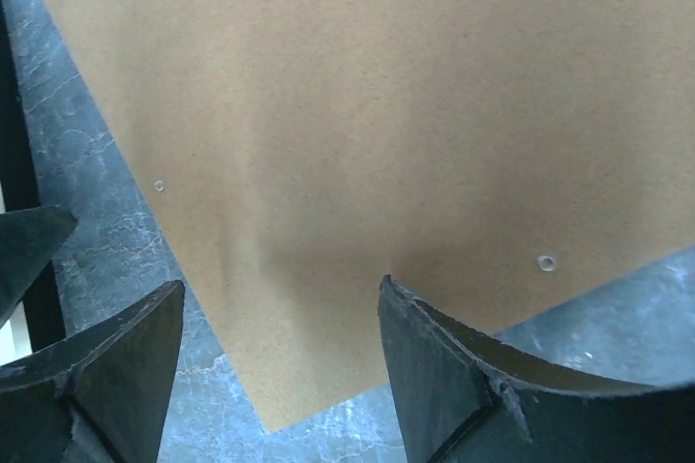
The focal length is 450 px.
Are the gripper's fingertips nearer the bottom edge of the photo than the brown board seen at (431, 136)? Yes.
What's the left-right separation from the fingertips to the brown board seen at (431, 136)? Roughly 50 millimeters to the right.
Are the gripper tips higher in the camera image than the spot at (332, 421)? Yes.
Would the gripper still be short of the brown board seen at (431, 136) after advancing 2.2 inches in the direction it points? No.
